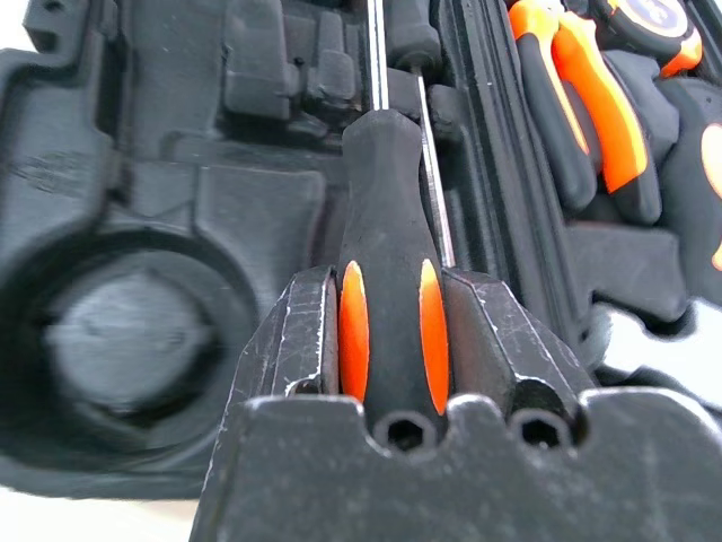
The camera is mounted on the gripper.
How far from the camera would you say the point at (107, 81) is?
Answer: about 13.2 cm
Guess how far the point at (166, 263) is from the lens.
Answer: about 11.4 cm
How far back from the lens is the point at (113, 308)?
Answer: about 10.7 cm
The point at (578, 229) and the point at (166, 263): distance?
Answer: about 12.9 cm
